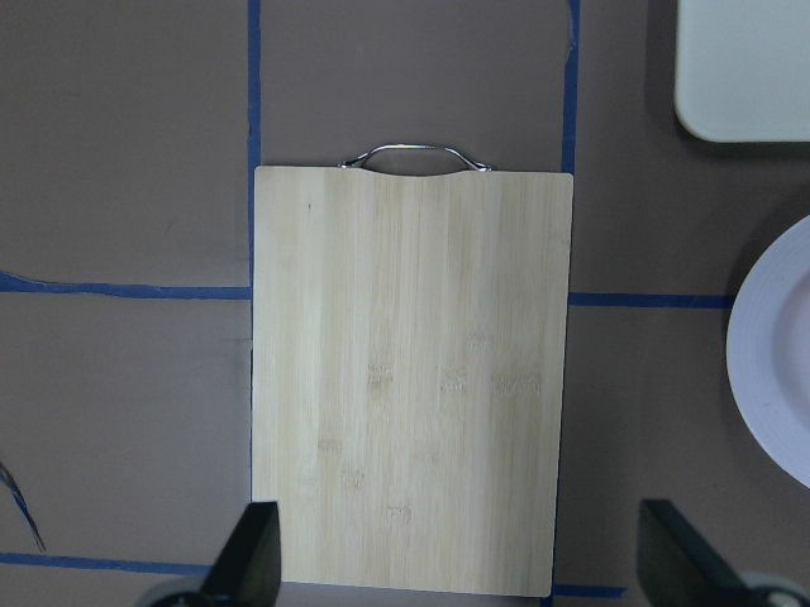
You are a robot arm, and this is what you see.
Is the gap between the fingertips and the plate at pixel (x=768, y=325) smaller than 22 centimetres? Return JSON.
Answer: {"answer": false}
